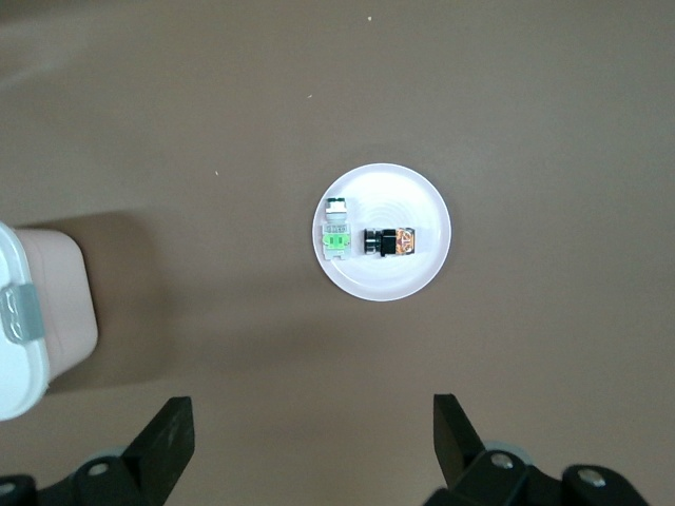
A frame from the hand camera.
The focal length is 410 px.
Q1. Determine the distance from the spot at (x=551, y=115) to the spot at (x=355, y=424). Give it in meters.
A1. 0.501

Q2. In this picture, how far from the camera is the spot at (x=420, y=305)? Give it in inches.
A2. 22.3

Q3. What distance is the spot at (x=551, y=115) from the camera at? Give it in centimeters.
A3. 53.1

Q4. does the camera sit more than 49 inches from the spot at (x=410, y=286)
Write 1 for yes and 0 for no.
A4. 0

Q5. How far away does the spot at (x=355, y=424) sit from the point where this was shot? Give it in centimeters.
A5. 58.8

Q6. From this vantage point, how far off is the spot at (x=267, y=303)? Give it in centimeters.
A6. 58.2

